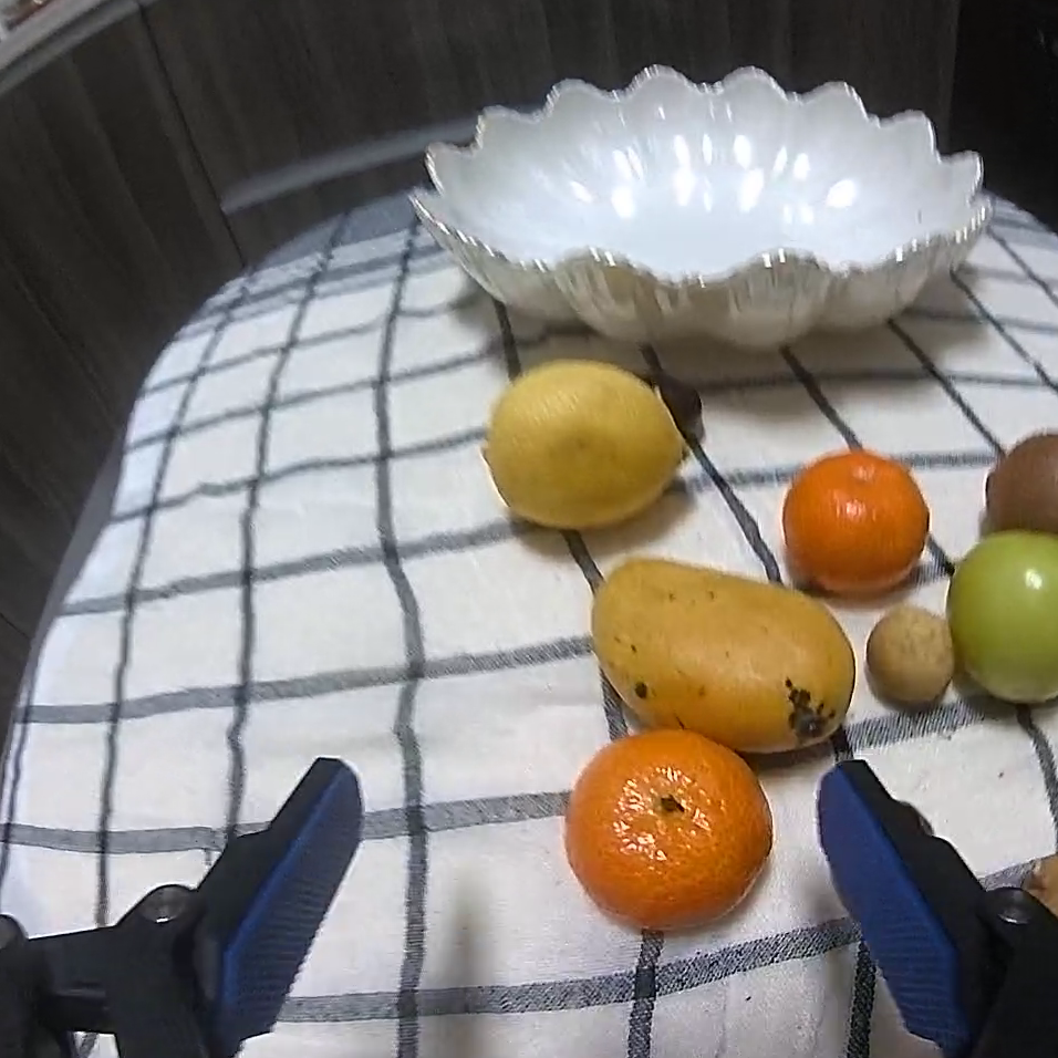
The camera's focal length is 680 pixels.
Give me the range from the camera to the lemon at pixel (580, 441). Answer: 19.8 cm
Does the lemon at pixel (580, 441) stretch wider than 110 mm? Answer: No
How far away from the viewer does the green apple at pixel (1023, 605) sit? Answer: 15.3 cm
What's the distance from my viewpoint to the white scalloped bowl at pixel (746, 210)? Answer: 35.3 cm
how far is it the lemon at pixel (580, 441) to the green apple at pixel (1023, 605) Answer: 13.4 cm
